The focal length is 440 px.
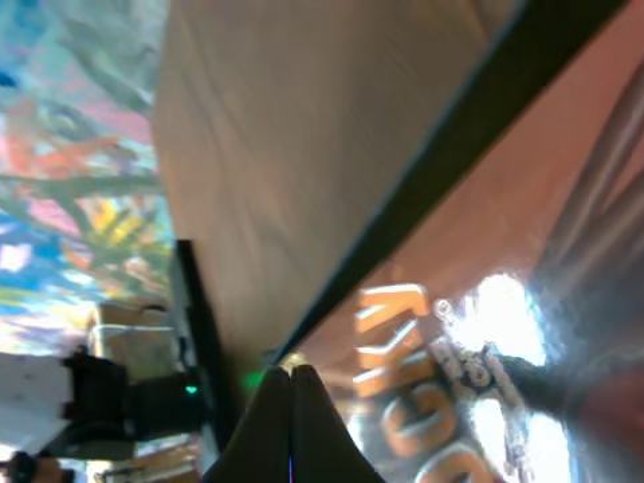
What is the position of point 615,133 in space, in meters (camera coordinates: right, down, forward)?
(0.092, -0.034, 0.145)

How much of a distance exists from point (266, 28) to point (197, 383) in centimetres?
34.6

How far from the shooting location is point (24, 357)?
0.337 metres

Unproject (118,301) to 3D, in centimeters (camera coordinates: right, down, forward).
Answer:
(-81.6, 24.0, 167.9)

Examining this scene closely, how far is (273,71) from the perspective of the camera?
1.164 feet

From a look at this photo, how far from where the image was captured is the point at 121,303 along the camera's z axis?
5.586 ft

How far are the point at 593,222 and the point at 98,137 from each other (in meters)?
1.188

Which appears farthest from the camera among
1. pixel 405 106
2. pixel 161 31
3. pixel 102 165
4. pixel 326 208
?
pixel 102 165

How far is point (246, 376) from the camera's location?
412mm

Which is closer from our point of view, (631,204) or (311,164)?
(631,204)

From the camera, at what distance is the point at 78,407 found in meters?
0.352

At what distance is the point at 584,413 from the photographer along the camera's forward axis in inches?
6.04

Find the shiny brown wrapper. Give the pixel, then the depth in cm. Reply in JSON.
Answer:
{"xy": [557, 309], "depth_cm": 16.1}

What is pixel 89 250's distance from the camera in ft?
4.582

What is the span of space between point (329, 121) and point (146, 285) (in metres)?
1.565

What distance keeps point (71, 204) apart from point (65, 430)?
3.482 feet

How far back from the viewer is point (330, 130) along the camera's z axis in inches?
11.21

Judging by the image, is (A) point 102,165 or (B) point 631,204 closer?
(B) point 631,204
